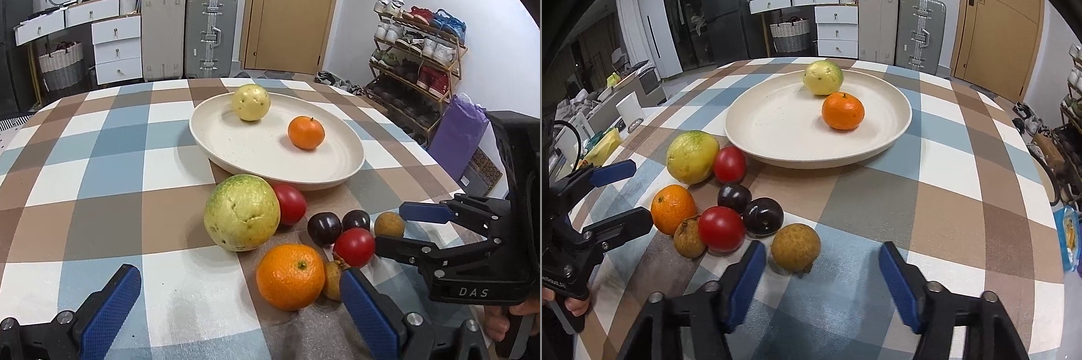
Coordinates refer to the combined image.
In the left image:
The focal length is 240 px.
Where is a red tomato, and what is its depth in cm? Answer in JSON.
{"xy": [289, 205], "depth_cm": 19.6}
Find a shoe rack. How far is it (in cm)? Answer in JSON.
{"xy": [412, 54], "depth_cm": 116.4}
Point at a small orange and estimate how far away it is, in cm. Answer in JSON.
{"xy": [305, 132], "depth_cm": 27.9}
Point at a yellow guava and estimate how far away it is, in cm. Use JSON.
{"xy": [251, 102], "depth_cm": 29.5}
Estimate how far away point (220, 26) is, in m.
1.46
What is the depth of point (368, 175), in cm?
28.5
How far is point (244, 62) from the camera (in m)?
2.21
